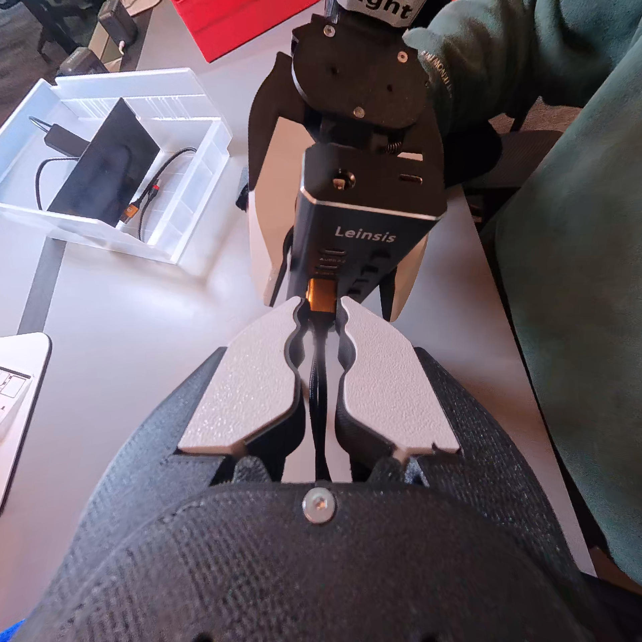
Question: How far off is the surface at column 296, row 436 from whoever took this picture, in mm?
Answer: Roughly 77 millimetres from the viewpoint.

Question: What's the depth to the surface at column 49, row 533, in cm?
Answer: Around 27.4 centimetres.

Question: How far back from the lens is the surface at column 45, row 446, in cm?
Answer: It's 30.9 centimetres away.

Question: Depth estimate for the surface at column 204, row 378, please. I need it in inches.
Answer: Somewhere near 3.2 inches.

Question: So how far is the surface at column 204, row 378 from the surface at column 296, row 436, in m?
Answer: Close to 0.033 metres.

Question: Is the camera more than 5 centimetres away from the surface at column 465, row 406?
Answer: Yep

